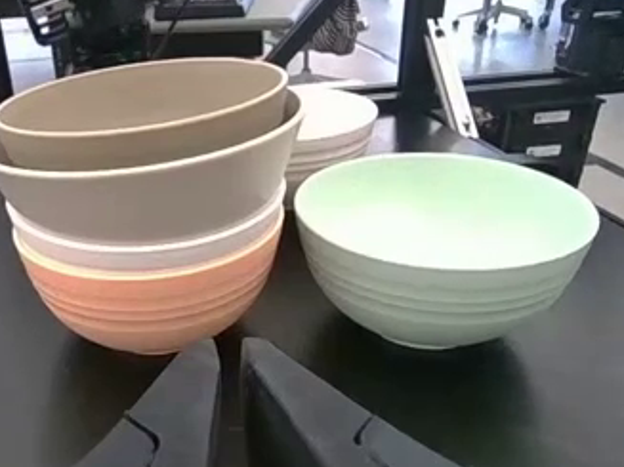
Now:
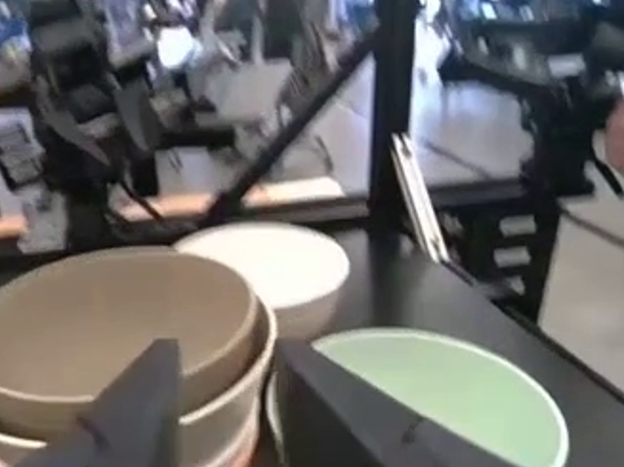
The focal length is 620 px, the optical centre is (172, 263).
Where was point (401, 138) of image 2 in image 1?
[436, 22]
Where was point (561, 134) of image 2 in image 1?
[604, 18]
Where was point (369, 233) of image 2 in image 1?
[397, 116]
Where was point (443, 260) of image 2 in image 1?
[473, 138]
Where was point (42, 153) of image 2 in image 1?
[71, 6]
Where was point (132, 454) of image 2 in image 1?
on the gripper
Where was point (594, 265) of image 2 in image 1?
out of view
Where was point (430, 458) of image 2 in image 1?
on the gripper
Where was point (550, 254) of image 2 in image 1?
[583, 151]
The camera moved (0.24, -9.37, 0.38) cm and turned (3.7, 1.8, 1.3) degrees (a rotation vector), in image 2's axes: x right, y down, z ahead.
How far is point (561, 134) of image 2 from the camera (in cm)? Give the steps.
In image 1: (604, 18)
Lens distortion: too large to triangulate
Estimated depth ≈ 75.7 cm
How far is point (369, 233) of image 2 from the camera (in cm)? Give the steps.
In image 1: (397, 116)
Lens distortion: small
Without the rotation = (397, 116) rotated by (-3.7, -1.8, -1.3) degrees = (370, 154)
Shift in y = 154 - 233 = -79 px
Pixels from centre = 154 - 263 = -109 px
Depth = (focal length * move down - pixels from centre * move ahead) / shift = (620 * (-9.37) - (-109) * 0.38) / (-79) = (-5809.4 - (-41.42)) / (-79) = -5767.98 / (-79) = 73.0 cm
